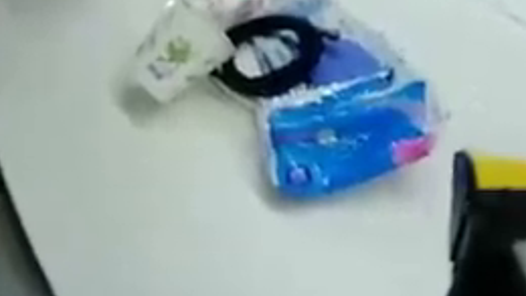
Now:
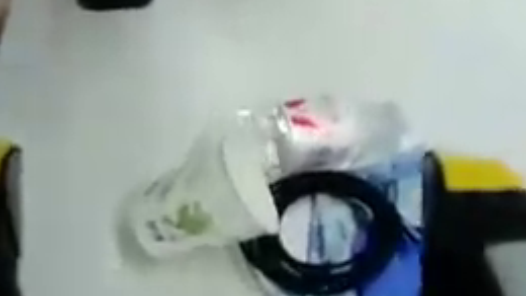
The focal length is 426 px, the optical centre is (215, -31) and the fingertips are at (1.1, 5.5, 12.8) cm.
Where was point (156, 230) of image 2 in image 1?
[155, 69]
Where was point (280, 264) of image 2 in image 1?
[246, 84]
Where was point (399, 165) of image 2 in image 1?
[303, 3]
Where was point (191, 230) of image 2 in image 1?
[180, 59]
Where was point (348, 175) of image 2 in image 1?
[271, 16]
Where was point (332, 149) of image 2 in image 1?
[252, 0]
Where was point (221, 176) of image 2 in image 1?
[190, 11]
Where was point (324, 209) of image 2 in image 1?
[262, 45]
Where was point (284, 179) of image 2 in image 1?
[225, 33]
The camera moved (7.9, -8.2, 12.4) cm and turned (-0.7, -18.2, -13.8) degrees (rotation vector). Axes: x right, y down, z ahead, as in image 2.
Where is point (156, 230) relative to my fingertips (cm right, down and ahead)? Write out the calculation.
Match in image 1: (155, 69)
Lens distortion: too large to triangulate
Estimated depth ≈ 22.8 cm
Right of the camera ≈ -3.7 cm
Down from the camera ≈ 16.2 cm
Offset = (right, down, depth) - fingertips = (-3.7, 16.2, 22.8) - (1.1, 5.5, 12.8) = (-4.8, 10.7, 10.0) cm
Between the fingers? no
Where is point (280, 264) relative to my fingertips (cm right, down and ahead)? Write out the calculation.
Match in image 1: (246, 84)
Lens distortion: too large to triangulate
Estimated depth ≈ 23.9 cm
Right of the camera ≈ 4.4 cm
Down from the camera ≈ 20.2 cm
Offset = (right, down, depth) - fingertips = (4.4, 20.2, 23.9) - (1.1, 5.5, 12.8) = (3.3, 14.7, 11.1) cm
Between the fingers? no
